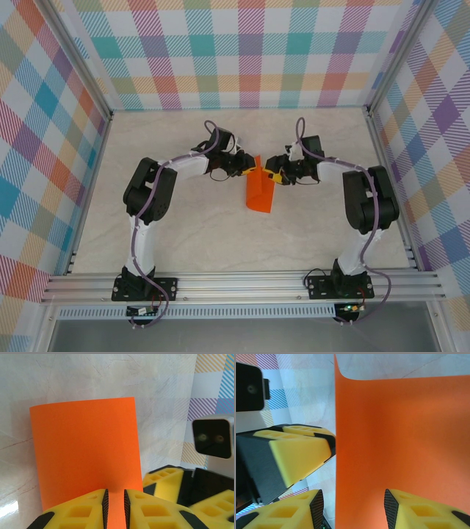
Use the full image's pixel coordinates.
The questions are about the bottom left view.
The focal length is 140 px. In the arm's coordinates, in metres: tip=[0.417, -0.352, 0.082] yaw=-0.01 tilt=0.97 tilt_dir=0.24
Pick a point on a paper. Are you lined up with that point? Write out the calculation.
Paper: at (86, 448)
Going straight down, the gripper lands at: (107, 492)
Error right in the image ≈ -0.005 m
Error up in the image ≈ 0.029 m
Image right, in the arm's axes = (cos(yaw), sin(yaw)) = (cos(-0.01), sin(-0.01)) = (1.000, -0.010)
Image up, in the arm's axes = (-sin(yaw), cos(yaw)) = (0.010, 1.000)
Move = error right * image right + error up * image up = -0.005 * (1.000, -0.010) + 0.029 * (0.010, 1.000) = (-0.005, 0.029) m
New position = tip + move = (0.417, -0.352) + (-0.005, 0.029) = (0.412, -0.323) m
Length of the move = sqrt((-0.005)^2 + 0.029^2) = 0.029 m
Lined up (within 0.02 m)? 0.029 >= 0.02, so no
